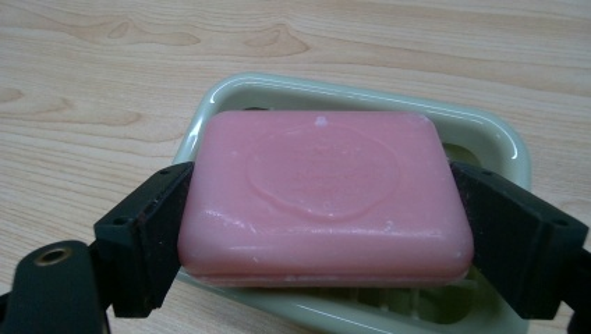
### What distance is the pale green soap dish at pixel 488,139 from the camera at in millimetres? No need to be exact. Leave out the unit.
105

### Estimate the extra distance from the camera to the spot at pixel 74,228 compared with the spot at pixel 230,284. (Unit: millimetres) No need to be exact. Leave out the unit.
67

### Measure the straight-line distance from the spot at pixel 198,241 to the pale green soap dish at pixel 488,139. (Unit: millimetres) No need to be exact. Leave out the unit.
100

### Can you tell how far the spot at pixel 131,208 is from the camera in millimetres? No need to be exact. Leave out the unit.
68

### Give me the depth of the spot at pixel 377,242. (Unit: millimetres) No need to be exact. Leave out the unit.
69

